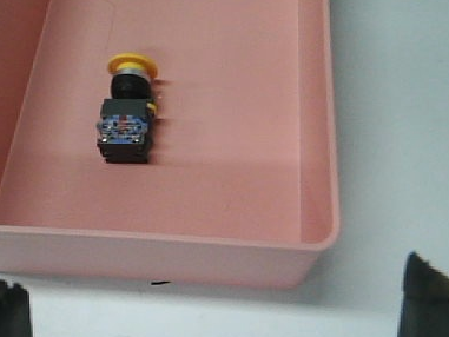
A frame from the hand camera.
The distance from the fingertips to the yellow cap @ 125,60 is 0.340 m.
